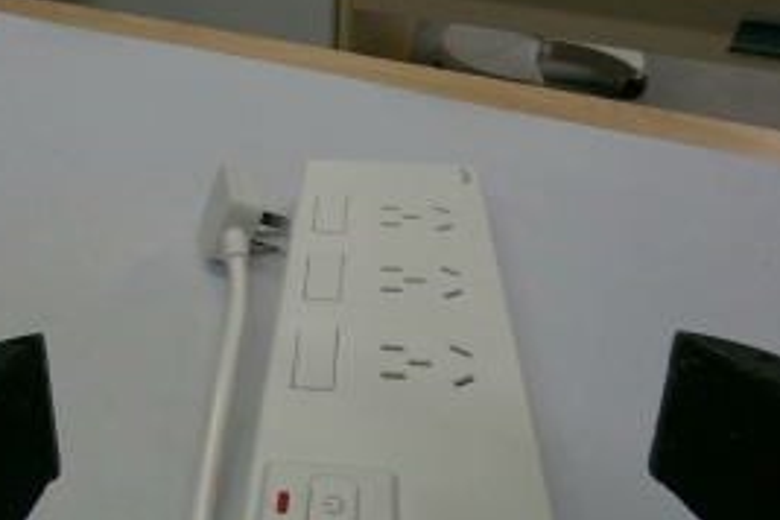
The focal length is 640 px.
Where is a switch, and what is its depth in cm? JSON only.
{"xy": [331, 512], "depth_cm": 17.1}
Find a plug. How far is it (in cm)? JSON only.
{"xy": [238, 214], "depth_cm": 27.1}
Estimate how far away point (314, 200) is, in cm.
28.9
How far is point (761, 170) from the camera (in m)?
0.352
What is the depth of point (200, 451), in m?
0.218
